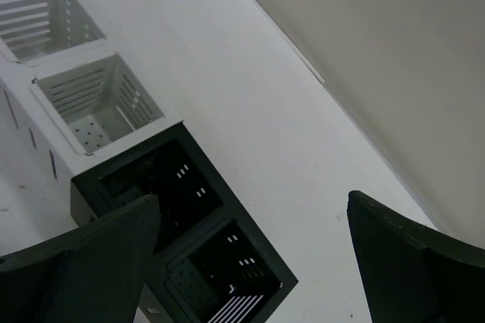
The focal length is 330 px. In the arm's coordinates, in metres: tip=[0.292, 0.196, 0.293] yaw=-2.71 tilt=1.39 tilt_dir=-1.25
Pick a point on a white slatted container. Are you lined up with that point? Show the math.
White slatted container: pixel (80, 102)
Going straight down, the gripper lands at: (171, 254)
Error right in the image ≈ -0.099 m
Error up in the image ≈ 0.155 m
Image right, in the arm's axes = (cos(yaw), sin(yaw)) = (cos(-2.71), sin(-2.71)) = (-0.908, -0.418)
Image up, in the arm's axes = (-sin(yaw), cos(yaw)) = (0.418, -0.908)
Move = error right × image right + error up × image up = -0.099 × (-0.908, -0.418) + 0.155 × (0.418, -0.908) = (0.155, -0.099) m
Goal = tip + move = (0.292, 0.196) + (0.155, -0.099) = (0.447, 0.097) m
Length of the move = √(0.155² + (-0.099)²) = 0.184 m
Lined up (within 0.02 m)? 0.184 ≥ 0.02, so no
